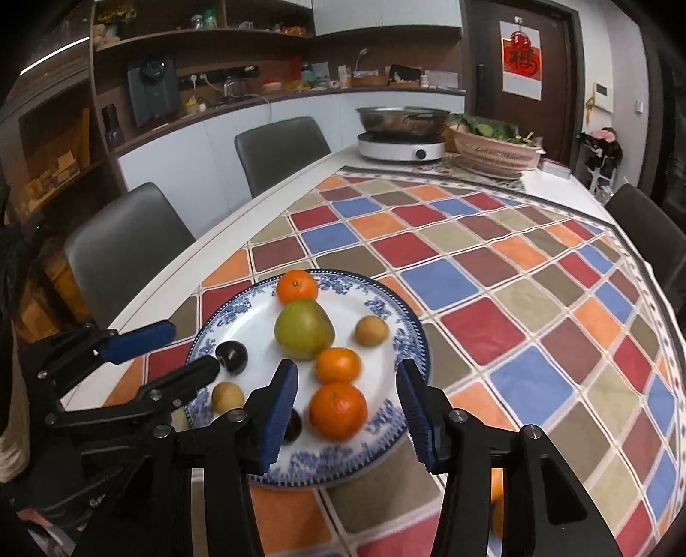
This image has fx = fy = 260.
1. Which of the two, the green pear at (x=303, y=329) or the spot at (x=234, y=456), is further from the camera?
The green pear at (x=303, y=329), it's more distant.
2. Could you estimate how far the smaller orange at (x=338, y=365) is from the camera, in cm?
That's 18.6 cm.
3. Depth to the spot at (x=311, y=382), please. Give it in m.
The spot at (x=311, y=382) sits about 0.203 m away.
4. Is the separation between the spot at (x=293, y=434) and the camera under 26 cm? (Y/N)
Y
